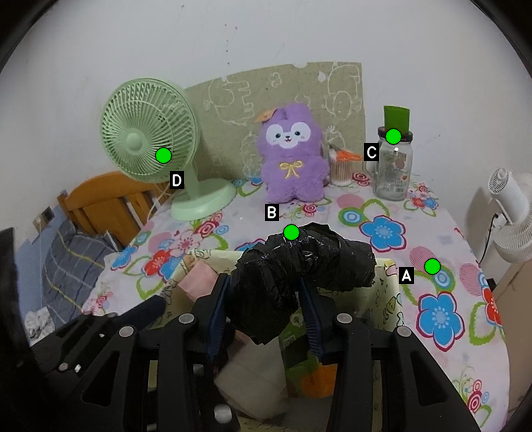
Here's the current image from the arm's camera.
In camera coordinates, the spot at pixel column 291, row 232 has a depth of 110 mm.
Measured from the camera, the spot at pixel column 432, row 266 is 221 mm away.
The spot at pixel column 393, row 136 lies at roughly 281 mm from the camera.
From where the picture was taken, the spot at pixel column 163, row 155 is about 307 mm away.
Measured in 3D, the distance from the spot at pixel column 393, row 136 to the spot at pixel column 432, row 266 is 226 mm.
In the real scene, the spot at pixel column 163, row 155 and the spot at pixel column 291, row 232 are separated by 300 mm, point to point.
